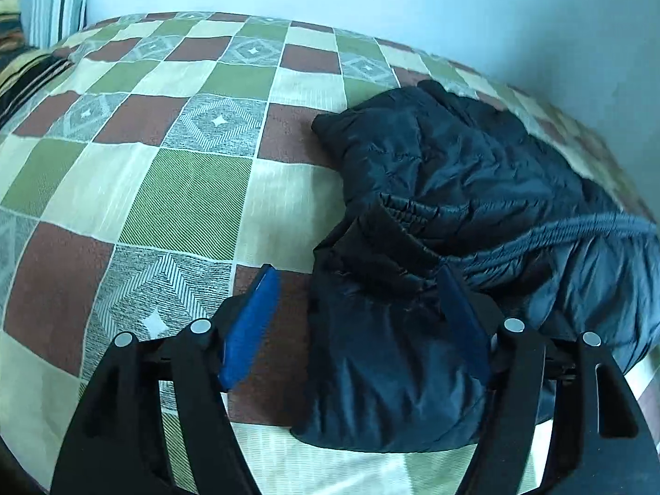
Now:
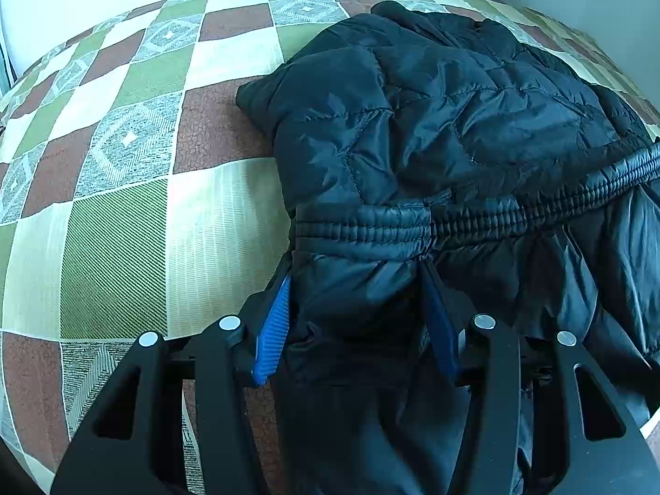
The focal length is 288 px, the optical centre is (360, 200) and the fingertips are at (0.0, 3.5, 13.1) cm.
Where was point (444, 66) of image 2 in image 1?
[462, 139]
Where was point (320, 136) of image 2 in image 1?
[376, 161]
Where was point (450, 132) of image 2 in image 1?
[456, 182]
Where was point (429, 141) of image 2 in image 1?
[442, 183]
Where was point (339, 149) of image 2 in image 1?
[385, 171]
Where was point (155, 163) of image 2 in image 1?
[242, 146]
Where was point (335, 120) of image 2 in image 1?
[386, 155]
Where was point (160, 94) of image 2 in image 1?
[247, 97]
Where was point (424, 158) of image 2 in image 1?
[437, 193]
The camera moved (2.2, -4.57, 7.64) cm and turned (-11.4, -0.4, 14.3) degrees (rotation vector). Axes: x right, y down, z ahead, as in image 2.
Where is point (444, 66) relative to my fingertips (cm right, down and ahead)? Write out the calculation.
In image 1: (462, 139)
Lens distortion: too large to triangulate
Depth by eye ≈ 18.5 cm
Right of the camera ≈ 6.0 cm
Down from the camera ≈ -9.6 cm
From the fingertips = (right, down, depth) - fingertips = (6.0, -9.6, 18.5) - (0.0, 3.5, 13.1) = (6.0, -13.1, 5.4) cm
Between the fingers? no
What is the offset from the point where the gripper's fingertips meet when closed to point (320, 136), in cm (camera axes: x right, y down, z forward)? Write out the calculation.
In image 1: (376, 161)
Lens distortion: small
Without the rotation = (376, 161) rotated by (11.4, 0.4, -14.3) degrees = (361, 98)
Parallax in x = 361 - 320 = 41 px
Pixels from centre = 361 - 360 = 1 px
Depth = (focal length × move right - pixels from centre × move ahead) / parallax = (288 × 2.2 - 1 × 7.64) / 41 = (633.6 - 7.64) / 41 = 625.96 / 41 = 15.3 cm
Right of the camera = (x - centre x) × depth / focal length = (320 - 360) × 15.3 / 288 = -2.1 cm
Down from the camera = (y - centre y) × depth / focal length = (136 - 200) × 15.3 / 288 = -3.4 cm
From the fingertips = (right, down, depth) - fingertips = (-2.1, -3.4, 15.3) - (0.0, 3.5, 13.1) = (-2.1, -6.9, 2.2) cm
Between the fingers? no
